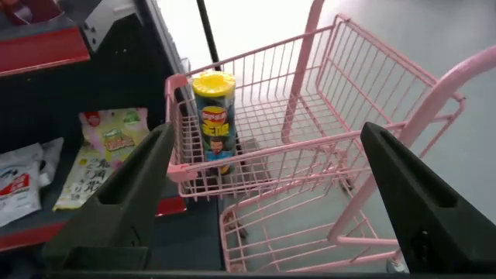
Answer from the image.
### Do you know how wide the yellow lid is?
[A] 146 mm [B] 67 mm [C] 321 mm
B

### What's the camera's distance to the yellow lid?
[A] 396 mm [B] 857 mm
A

